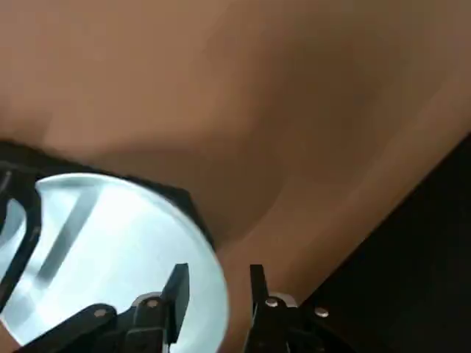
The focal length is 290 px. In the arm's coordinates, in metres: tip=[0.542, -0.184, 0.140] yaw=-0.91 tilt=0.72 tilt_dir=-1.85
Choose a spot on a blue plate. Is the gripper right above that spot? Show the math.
Blue plate: pixel (110, 250)
Spot straight below the gripper: (155, 153)
Error right in the image ≈ -0.059 m
Error up in the image ≈ -0.057 m
Image right, in the arm's axes = (cos(yaw), sin(yaw)) = (cos(-0.91), sin(-0.91)) = (0.614, -0.790)
Image up, in the arm's axes = (-sin(yaw), cos(yaw)) = (0.790, 0.614)
Move = error right × image right + error up × image up = -0.059 × (0.614, -0.790) + (-0.057) × (0.790, 0.614) = (-0.081, 0.012) m
Target = tip + move = (0.542, -0.184) + (-0.081, 0.012) = (0.461, -0.172) m
Distance to move = √((-0.081)² + 0.012²) = 0.082 m
Lined up (within 0.02 m)? 0.082 ≥ 0.02, so no
